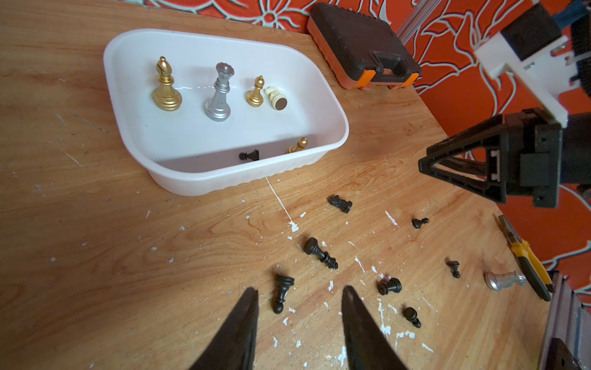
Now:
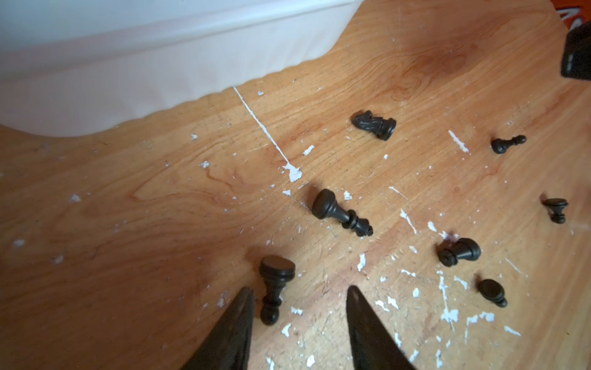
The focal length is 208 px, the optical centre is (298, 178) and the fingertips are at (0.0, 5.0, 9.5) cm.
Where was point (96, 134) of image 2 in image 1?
[195, 195]
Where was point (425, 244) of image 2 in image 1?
[370, 280]
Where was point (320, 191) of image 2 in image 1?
[309, 238]
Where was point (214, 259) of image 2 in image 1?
[248, 271]
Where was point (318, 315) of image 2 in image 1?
[304, 315]
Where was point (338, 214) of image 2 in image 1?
[318, 253]
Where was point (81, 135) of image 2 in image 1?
[189, 195]
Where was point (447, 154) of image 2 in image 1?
[384, 225]
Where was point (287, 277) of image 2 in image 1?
[291, 283]
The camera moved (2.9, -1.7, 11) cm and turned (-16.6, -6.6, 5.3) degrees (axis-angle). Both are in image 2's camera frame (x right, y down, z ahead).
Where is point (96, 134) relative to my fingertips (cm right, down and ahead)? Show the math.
In image 1: (195, 195)
Lens distortion: small
Corrected for the turn = (195, 195) rotated by (16.6, 6.6, -5.3) degrees = (222, 143)
Parallax in x = 222 - 96 = 126 px
Pixels from centre = 222 - 298 = -76 px
Depth = (focal length * move right - pixels from centre * move ahead) / parallax = (208 * 2.9 - (-76) * 11) / 126 = (603.2 - (-836)) / 126 = 1439.2 / 126 = 11.4 cm
Right of the camera = (x - centre x) * depth / focal length = (96 - 298) * 11.4 / 208 = -11.1 cm
Down from the camera = (y - centre y) * depth / focal length = (134 - 178) * 11.4 / 208 = -2.4 cm
Offset = (right, down, depth) - fingertips = (-11.1, -2.4, 11.4) - (0.0, 5.0, 9.5) = (-11.1, -7.4, 1.9) cm
Between the fingers? no
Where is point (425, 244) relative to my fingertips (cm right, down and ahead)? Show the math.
In image 1: (370, 280)
Lens distortion: small, but non-square pixels can throw off triangulation
Estimated depth: about 16.5 cm
Right of the camera: about 10.1 cm
Down from the camera: about 4.9 cm
Offset = (right, down, depth) - fingertips = (10.1, 4.9, 16.5) - (0.0, 5.0, 9.5) = (10.1, -0.1, 7.0) cm
Between the fingers? no
